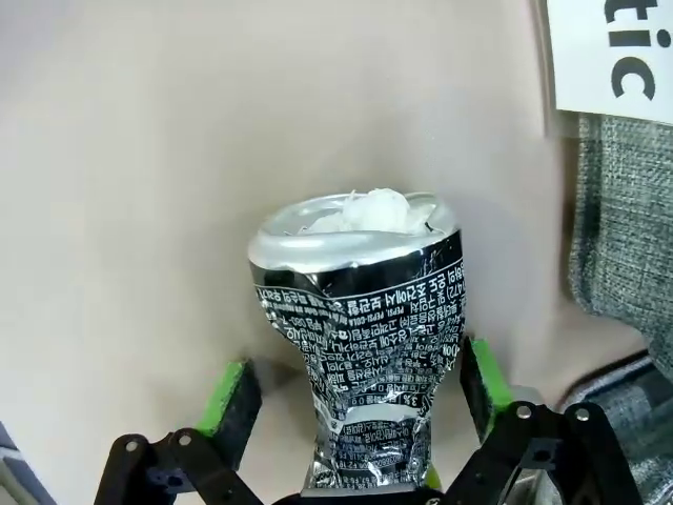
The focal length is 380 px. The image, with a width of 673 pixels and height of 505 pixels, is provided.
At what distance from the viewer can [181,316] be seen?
13.6cm

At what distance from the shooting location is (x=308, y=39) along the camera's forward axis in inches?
4.26

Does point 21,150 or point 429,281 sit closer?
point 429,281

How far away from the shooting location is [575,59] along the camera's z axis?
0.098 metres

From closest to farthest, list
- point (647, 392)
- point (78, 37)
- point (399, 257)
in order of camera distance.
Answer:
point (399, 257)
point (78, 37)
point (647, 392)

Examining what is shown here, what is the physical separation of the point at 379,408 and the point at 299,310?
0.037 metres

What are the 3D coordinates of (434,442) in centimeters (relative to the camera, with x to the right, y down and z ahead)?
(4.7, 8.9, 16.5)

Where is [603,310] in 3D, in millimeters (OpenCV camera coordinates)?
(102, 20, 120)

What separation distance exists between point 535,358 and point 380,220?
4.62 inches

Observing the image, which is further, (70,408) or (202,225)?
(70,408)

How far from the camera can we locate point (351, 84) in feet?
0.374

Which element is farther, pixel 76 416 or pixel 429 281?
pixel 76 416

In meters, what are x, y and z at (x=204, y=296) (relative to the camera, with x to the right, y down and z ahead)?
(-0.048, 0.014, 0.134)

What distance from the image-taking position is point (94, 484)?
16.8cm

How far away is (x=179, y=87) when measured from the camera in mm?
110

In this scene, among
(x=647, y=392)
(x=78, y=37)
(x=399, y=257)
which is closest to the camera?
(x=399, y=257)

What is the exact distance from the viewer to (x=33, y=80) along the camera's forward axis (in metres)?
0.101

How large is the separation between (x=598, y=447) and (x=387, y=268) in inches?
2.77

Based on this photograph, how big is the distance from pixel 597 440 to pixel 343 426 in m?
0.070

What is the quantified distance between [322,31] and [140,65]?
0.205 ft

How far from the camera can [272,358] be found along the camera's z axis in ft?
0.471

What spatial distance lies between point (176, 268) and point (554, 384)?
7.04 inches

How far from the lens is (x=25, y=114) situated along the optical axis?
105 mm
